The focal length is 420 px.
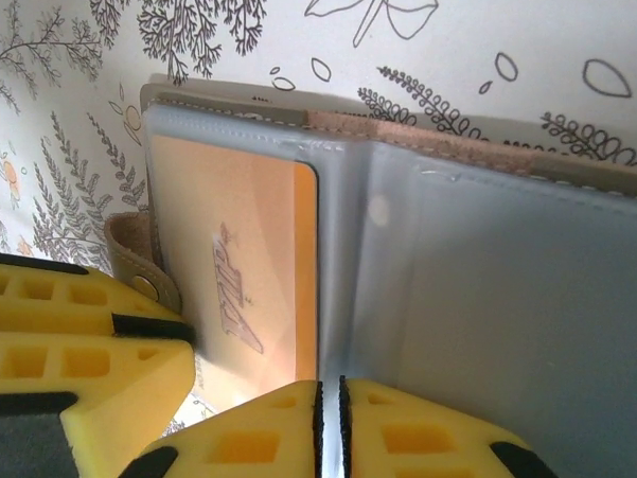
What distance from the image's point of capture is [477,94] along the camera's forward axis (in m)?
0.065

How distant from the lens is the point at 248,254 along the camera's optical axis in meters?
0.096

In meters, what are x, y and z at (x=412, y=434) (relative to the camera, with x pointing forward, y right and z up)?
(0.071, 0.016, -0.034)

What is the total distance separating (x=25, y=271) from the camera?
11.6cm

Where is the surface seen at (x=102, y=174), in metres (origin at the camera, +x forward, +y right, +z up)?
(0.148, -0.077, 0.023)

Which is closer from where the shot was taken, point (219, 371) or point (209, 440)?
point (209, 440)

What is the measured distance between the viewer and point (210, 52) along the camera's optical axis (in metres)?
0.098

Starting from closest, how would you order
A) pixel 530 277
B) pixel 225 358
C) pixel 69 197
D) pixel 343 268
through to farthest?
pixel 530 277 → pixel 343 268 → pixel 225 358 → pixel 69 197

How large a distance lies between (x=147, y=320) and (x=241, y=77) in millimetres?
70

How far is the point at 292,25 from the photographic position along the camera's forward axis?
0.268 ft

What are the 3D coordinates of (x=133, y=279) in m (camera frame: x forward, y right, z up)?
(0.127, -0.057, -0.012)

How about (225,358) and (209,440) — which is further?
(225,358)

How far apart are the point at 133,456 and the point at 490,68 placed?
116 millimetres

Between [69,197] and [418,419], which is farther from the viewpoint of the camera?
[69,197]

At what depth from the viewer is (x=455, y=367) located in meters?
0.073

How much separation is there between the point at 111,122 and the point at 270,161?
0.261 ft

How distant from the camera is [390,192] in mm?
73

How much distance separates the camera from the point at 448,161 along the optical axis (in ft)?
0.214

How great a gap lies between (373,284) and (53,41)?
14.0 cm

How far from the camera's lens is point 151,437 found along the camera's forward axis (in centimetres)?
10.8

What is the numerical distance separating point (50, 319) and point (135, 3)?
0.085 metres

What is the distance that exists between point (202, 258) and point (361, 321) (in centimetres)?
4.7

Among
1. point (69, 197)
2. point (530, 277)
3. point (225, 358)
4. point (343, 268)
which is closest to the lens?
point (530, 277)
